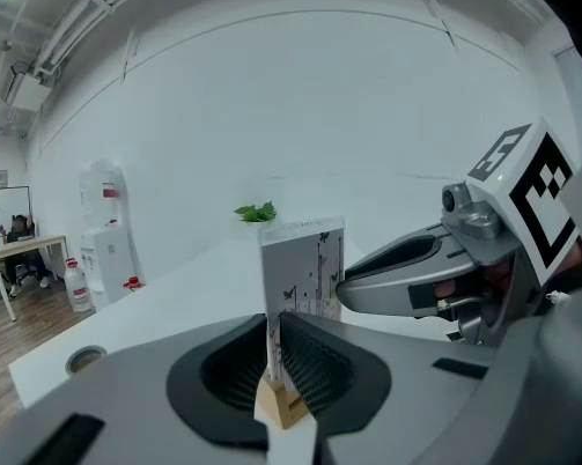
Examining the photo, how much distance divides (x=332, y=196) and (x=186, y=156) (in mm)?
811

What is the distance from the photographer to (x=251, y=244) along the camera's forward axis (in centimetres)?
76.0

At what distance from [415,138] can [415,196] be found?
0.965 feet

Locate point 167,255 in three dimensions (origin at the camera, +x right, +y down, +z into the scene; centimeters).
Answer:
(-77.8, 14.6, 93.9)

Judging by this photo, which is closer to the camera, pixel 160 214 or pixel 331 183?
pixel 331 183

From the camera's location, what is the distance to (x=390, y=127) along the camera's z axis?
744 millimetres

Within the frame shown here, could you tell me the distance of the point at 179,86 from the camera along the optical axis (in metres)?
0.740

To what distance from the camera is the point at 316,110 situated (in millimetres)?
750

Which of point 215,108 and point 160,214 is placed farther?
point 160,214

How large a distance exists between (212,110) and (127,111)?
753 millimetres

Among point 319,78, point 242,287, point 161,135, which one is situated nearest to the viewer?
point 242,287

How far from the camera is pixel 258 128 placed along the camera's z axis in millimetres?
781

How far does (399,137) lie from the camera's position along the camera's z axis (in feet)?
2.459

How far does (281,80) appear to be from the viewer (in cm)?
72.4

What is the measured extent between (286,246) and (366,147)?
0.858 m

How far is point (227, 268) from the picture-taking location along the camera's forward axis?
48.2 centimetres

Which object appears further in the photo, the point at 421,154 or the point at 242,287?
the point at 421,154

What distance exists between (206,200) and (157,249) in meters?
0.499

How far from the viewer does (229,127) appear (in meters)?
0.785

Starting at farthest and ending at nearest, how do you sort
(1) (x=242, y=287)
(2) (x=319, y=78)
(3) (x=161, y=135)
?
(3) (x=161, y=135)
(2) (x=319, y=78)
(1) (x=242, y=287)

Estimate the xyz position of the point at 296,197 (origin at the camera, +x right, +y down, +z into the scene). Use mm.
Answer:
(29, -170, 835)

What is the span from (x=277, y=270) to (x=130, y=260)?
1.376 m

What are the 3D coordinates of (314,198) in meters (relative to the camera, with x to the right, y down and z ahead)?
(0.112, -0.163, 0.832)
